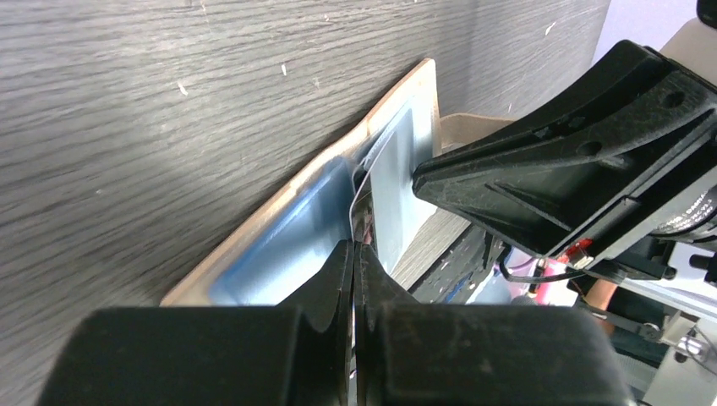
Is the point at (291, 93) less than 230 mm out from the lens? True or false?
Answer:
True.
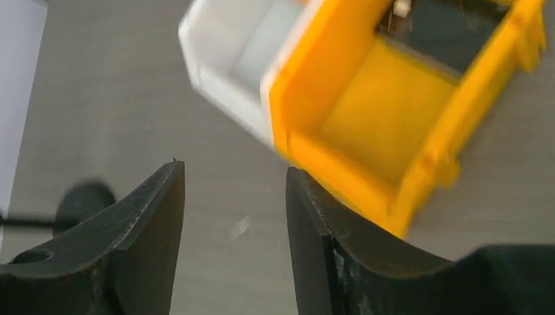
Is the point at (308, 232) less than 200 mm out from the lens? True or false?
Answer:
True.
